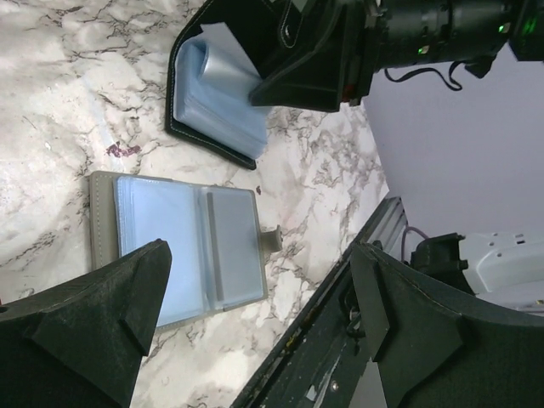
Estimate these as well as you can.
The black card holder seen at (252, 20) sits 21.2 cm from the gripper's fingertips.
